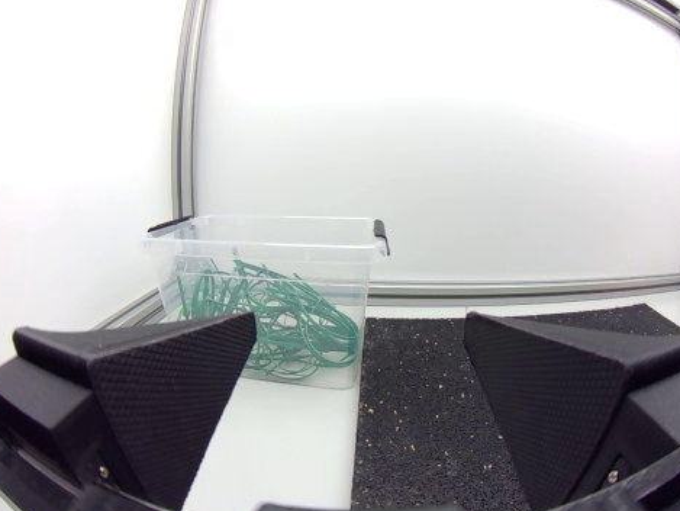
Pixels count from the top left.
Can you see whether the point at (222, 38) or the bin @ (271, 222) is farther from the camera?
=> the point at (222, 38)
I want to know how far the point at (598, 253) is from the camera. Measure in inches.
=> around 23.0 inches
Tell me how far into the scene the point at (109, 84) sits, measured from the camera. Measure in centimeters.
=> around 36.3 centimeters
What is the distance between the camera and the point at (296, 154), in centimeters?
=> around 60.3 centimeters
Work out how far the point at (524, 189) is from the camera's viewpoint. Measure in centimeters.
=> around 57.2 centimeters
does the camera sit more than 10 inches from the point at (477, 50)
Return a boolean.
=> true
